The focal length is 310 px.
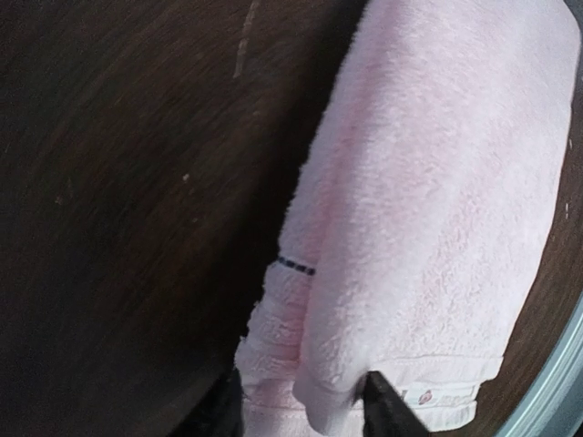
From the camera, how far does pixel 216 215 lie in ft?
0.320

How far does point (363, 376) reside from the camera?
0.080 meters

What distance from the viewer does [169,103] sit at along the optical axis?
8.7 cm

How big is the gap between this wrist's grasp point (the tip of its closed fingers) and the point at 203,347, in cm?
3.8

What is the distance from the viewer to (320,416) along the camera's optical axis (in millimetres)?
77

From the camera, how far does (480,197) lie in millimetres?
113

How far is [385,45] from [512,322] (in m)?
0.153

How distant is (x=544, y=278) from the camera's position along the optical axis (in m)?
0.176

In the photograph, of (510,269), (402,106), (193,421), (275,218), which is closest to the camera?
(193,421)

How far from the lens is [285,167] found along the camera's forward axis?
4.04 inches

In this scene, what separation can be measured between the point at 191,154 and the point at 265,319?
57mm

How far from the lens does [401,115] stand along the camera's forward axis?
3.22 inches

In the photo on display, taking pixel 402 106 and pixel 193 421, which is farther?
pixel 402 106

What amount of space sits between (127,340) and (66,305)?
0.084ft

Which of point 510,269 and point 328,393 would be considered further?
point 510,269

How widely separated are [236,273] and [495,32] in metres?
0.157

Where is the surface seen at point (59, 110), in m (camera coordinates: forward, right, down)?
(0.074, -0.079, -0.038)

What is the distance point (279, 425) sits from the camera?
3.88 inches

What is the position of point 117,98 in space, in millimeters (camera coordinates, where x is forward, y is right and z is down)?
(81, -58, -41)

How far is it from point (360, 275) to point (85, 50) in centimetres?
11.3

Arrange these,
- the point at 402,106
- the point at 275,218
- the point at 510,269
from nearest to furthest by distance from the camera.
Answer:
the point at 402,106 → the point at 275,218 → the point at 510,269

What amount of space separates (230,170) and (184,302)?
0.047m

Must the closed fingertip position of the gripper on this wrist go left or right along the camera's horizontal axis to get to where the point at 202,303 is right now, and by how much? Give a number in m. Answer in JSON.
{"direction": "left", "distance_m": 0.035}

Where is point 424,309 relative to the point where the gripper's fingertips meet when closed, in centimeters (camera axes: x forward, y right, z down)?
(1.8, 4.8, -2.1)

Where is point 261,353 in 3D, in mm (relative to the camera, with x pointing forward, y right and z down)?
(93, -12, 40)

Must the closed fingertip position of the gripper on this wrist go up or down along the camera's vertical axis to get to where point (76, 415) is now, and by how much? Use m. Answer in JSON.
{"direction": "down", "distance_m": 0.025}
